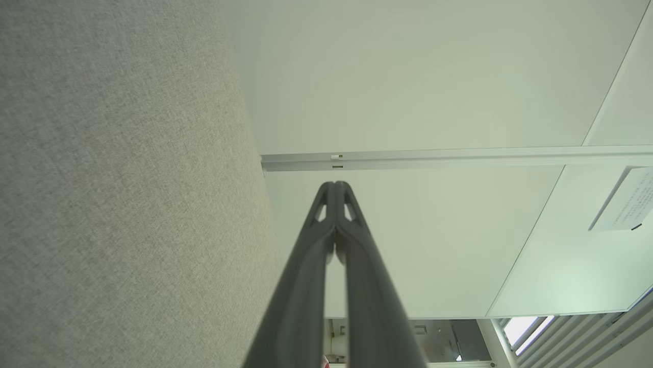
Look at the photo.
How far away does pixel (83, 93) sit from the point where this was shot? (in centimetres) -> Looking through the camera, pixel (83, 93) is about 12.9 cm away.
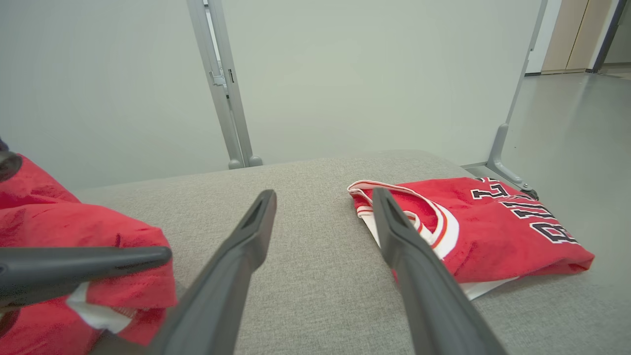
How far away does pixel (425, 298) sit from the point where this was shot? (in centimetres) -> Looking through the camera, pixel (425, 298) is about 6.4 cm away.
